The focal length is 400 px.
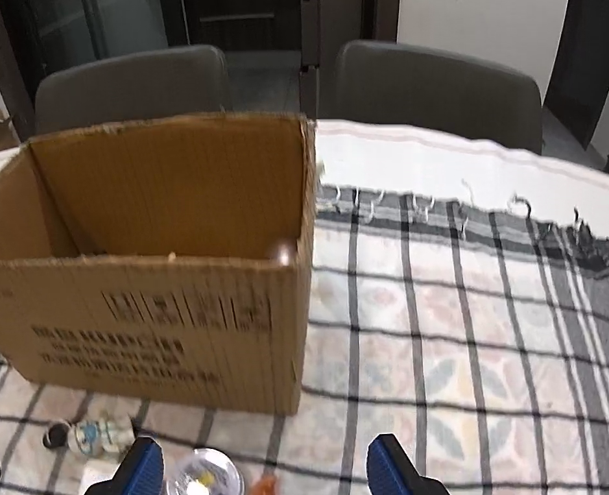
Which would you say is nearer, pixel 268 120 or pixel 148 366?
pixel 148 366

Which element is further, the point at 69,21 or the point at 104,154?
the point at 69,21

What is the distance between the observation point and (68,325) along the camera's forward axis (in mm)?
194

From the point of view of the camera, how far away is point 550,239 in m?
0.42

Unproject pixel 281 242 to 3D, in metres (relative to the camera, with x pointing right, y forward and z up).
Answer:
(-0.017, 0.311, 0.004)

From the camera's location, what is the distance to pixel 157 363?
0.711ft

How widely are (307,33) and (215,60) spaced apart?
1074mm

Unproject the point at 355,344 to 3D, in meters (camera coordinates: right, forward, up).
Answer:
(0.041, 0.308, -0.076)

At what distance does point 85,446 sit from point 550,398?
1.203 feet

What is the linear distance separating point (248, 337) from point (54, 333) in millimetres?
122

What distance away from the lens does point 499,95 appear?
0.60 meters

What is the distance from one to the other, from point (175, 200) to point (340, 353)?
7.06 inches

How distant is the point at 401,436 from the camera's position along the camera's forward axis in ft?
0.83

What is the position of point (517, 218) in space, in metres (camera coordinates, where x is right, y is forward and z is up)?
(0.262, 0.444, 0.049)

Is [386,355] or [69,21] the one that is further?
[69,21]

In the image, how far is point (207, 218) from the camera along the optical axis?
0.32 metres

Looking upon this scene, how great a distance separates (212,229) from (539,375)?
12.14 inches

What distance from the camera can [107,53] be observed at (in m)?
1.36

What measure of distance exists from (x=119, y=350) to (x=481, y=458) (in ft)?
0.85

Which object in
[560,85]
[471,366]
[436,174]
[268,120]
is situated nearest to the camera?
[268,120]

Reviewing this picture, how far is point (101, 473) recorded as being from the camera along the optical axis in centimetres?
20.3

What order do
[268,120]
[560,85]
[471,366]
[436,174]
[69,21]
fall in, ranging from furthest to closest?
1. [560,85]
2. [69,21]
3. [436,174]
4. [471,366]
5. [268,120]

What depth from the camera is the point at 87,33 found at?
1.28 m
